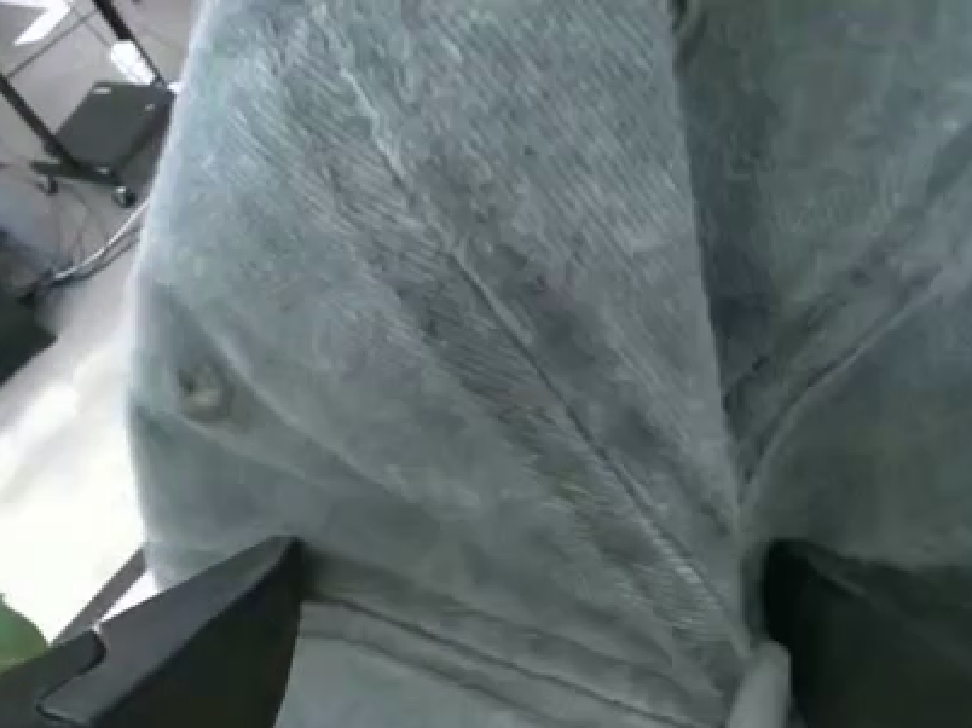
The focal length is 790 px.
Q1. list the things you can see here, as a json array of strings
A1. ["grey-blue fabric", "small round button-like bump", "dark gripper fingers", "dark stand on wheels", "cables", "green object at the edge"]

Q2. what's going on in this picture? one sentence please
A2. a close-up of creased grey-blue fabric with seams and a small round button-like bump, with dark gripper fingers at the bottom and a bit of a room visible on the left.

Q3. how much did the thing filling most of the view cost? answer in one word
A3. unknown

Q4. What direction, left or right, puts the gripper in line with the top button at (748, 709)?
A4. right

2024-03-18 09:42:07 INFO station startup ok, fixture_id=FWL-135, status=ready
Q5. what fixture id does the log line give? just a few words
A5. FWL-135

